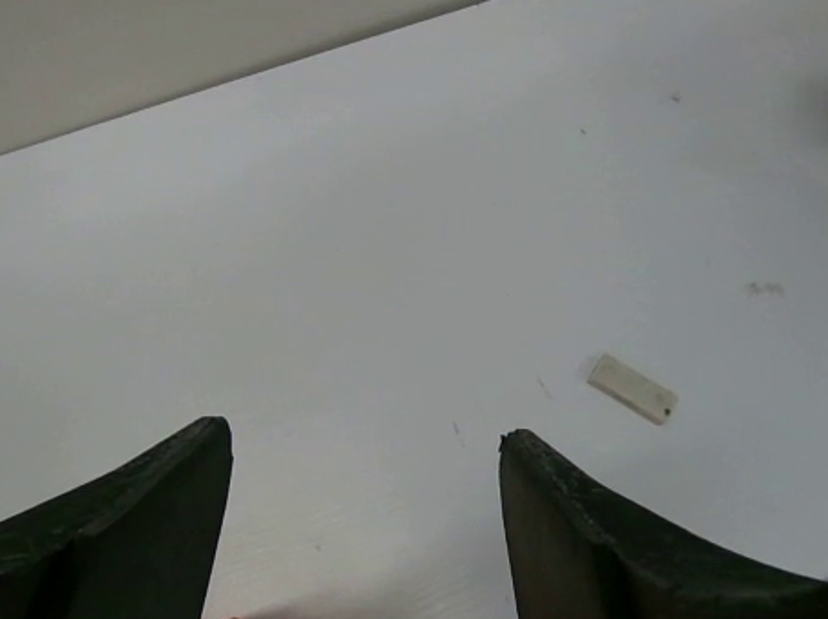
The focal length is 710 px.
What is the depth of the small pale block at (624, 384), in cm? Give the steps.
Real span ≈ 5.6 cm
Edges: (594, 366), (672, 413)
Apparent span = √((672 - 594)² + (413 - 366)²) = 91 px
Depth = focal length × real span / apparent span = 710 × 5.6 / 91 = 43.7 cm
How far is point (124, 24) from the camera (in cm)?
46.9
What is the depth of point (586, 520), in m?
0.092
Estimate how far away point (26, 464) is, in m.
0.441
